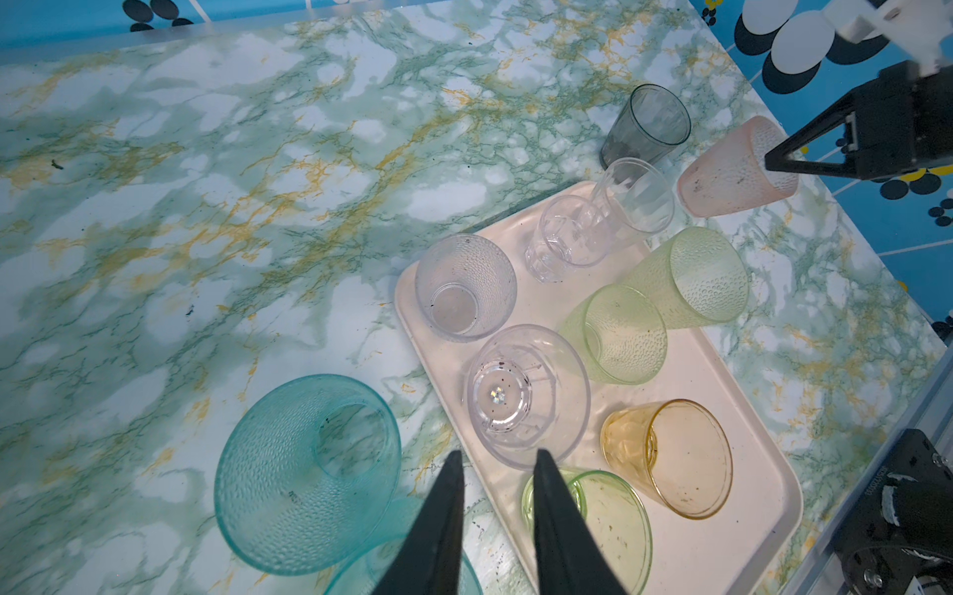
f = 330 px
Question: If only the left half of the picture were blacked out, would the tray @ (713, 556) be mostly blacked out too?
Answer: no

Question: Within the frame, could more equal-width items be lined up side by side to the left of the tray @ (713, 556) than to its right?
Answer: yes

Question: In a per-half count of items, which half's total, left or right, does the dimpled teal-blue tumbler @ (309, 463) not add to?
Answer: right

